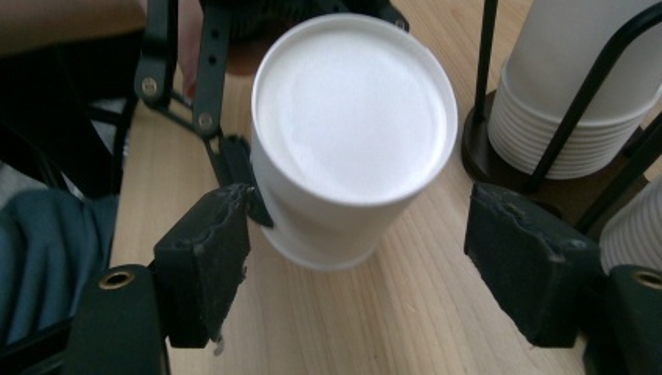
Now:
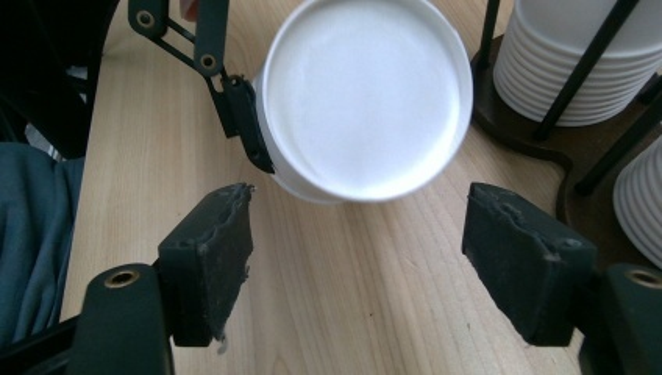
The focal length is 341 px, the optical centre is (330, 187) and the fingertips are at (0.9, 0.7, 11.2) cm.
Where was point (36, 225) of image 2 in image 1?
[72, 263]
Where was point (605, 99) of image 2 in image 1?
[587, 157]
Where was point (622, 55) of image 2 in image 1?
[597, 124]
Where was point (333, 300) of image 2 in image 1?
[340, 342]
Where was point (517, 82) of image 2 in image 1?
[508, 139]
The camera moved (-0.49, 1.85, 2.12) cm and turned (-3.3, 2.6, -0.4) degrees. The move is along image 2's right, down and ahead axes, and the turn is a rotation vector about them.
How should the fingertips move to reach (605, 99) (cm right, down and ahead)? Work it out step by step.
In image 1: (587, 157)
Lens distortion: small
With the camera's turn undone = (587, 157) rotated by (3.3, -2.6, 0.4) degrees = (565, 140)
Shift in y = 140 - 99 = 41 px
Pixels from centre = 140 - 187 = -47 px
Depth = (focal length * move down - pixels from centre * move ahead) / shift = (341 * 1.85 - (-47) * 2.12) / 41 = (630.85 - (-99.64)) / 41 = 730.49 / 41 = 17.8 cm
Right of the camera = (x - centre x) * depth / focal length = (605 - 330) * 17.8 / 341 = 14.4 cm
Down from the camera = (y - centre y) * depth / focal length = (99 - 187) * 17.8 / 341 = -4.6 cm
From the fingertips = (right, down, depth) - fingertips = (14.4, -4.6, 17.8) - (0.9, 0.7, 11.2) = (13.5, -5.3, 6.6) cm
Between the fingers? no
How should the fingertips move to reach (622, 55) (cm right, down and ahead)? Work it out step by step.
In image 1: (597, 124)
Lens distortion: small
With the camera's turn undone = (597, 124) rotated by (3.3, -2.6, 0.4) degrees = (576, 108)
Shift in y = 108 - 55 = 53 px
Pixels from centre = 108 - 187 = -79 px
Depth = (focal length * move down - pixels from centre * move ahead) / shift = (341 * 1.85 - (-79) * 2.12) / 53 = (630.85 - (-167.48)) / 53 = 798.33 / 53 = 15.1 cm
Right of the camera ≈ 13.1 cm
Down from the camera ≈ -5.9 cm
From the fingertips = (right, down, depth) - fingertips = (13.1, -5.9, 15.1) - (0.9, 0.7, 11.2) = (12.2, -6.6, 3.9) cm
Between the fingers? no
